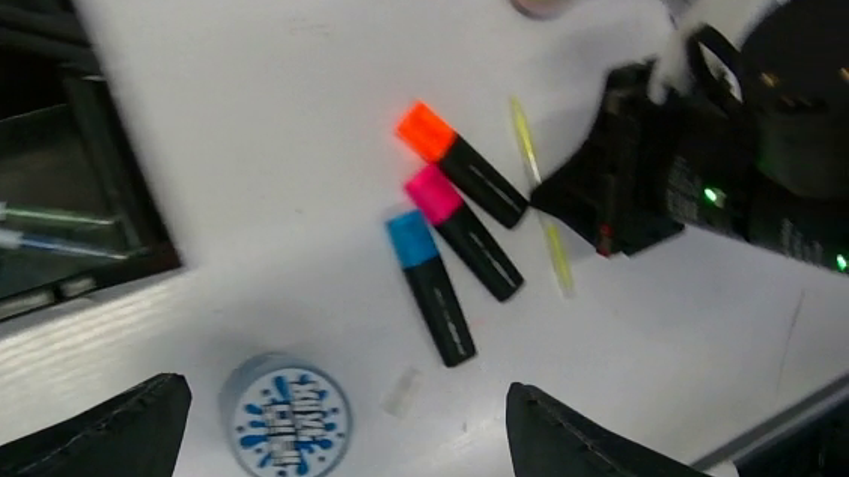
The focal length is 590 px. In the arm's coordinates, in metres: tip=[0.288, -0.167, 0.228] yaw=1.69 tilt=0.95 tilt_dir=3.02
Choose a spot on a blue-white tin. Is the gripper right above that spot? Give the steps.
Blue-white tin: pixel (285, 419)
Where the gripper would land: (257, 367)
Offset right in the picture ≈ 0.013 m
Offset up in the picture ≈ -0.026 m
Picture right, in the arm's axes = (cos(yaw), sin(yaw)) = (cos(1.69), sin(1.69)) = (-0.119, 0.993)
Picture up, in the arm's axes = (-sin(yaw), cos(yaw)) = (-0.993, -0.119)
Move = offset right × picture right + offset up × picture up = 0.013 × (-0.119, 0.993) + (-0.026) × (-0.993, -0.119) = (0.024, 0.016) m
Goal = tip + move = (0.288, -0.167) + (0.024, 0.016) = (0.312, -0.151) m
Length of the move = √(0.024² + 0.016²) = 0.029 m
Lined up (within 0.02 m)? 0.029 ≥ 0.02, so no
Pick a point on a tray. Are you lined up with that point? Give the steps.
Tray: pixel (23, 140)
Where the gripper would land: (257, 367)
Offset right in the picture ≈ -0.120 m
Offset up in the picture ≈ 0.121 m
Picture right, in the arm's axes = (cos(yaw), sin(yaw)) = (cos(1.69), sin(1.69)) = (-0.119, 0.993)
Picture up, in the arm's axes = (-sin(yaw), cos(yaw)) = (-0.993, -0.119)
Move = offset right × picture right + offset up × picture up = -0.120 × (-0.119, 0.993) + 0.121 × (-0.993, -0.119) = (-0.106, -0.134) m
Goal = tip + move = (0.288, -0.167) + (-0.106, -0.134) = (0.182, -0.301) m
Length of the move = √((-0.106)² + (-0.134)²) = 0.171 m
Lined up (within 0.02 m)? 0.171 ≥ 0.02, so no
